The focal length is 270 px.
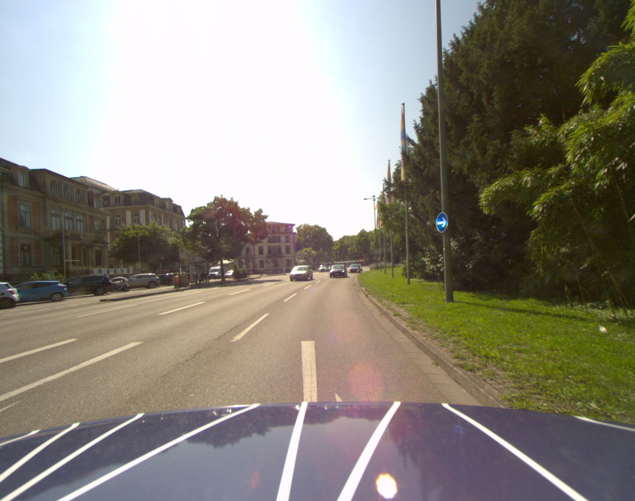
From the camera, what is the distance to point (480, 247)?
9888mm

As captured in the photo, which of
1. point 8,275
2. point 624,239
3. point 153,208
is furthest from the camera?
point 153,208

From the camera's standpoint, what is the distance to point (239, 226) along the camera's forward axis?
30288mm

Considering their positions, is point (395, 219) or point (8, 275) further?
point (8, 275)

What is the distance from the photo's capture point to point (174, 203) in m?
64.9

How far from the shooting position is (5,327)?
29.1 ft

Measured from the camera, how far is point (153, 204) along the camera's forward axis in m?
55.7

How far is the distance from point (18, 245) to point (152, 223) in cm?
2934

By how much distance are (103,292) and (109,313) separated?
13.9 meters

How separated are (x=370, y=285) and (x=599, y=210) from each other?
11.8 metres

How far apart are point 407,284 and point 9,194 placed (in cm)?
3764

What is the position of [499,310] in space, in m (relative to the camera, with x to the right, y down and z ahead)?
(4.72, 1.60, 7.30)

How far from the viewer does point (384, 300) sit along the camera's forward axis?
10450 mm

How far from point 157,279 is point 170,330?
85.9 feet

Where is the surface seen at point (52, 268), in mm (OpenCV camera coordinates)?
(-26994, 1820, 26413)

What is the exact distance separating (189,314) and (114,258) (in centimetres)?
5740

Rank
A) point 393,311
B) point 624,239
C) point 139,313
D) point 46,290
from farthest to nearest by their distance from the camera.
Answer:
point 46,290 > point 139,313 > point 393,311 > point 624,239

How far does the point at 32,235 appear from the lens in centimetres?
2779

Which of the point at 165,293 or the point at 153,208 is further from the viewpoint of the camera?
the point at 153,208

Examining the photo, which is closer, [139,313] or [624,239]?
[624,239]

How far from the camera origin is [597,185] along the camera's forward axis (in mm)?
5179

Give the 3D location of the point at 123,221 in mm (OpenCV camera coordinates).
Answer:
(-39464, -5844, 53883)

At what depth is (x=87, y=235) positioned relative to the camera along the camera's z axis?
32435 mm
